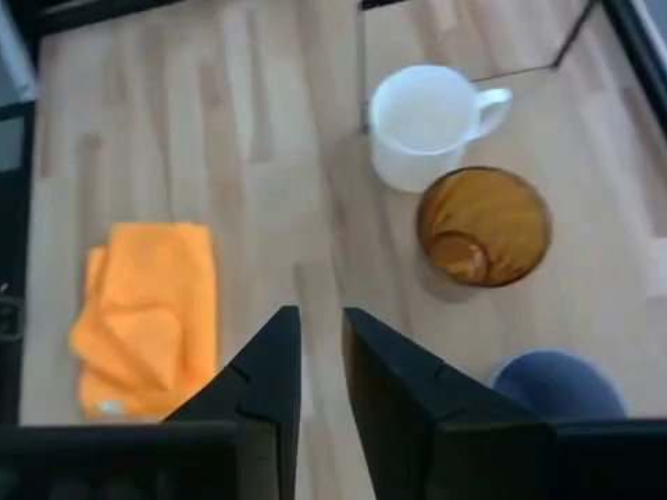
**Please estimate the fingertips' distance from the white mug at x=431, y=113.**
33.3 cm away.

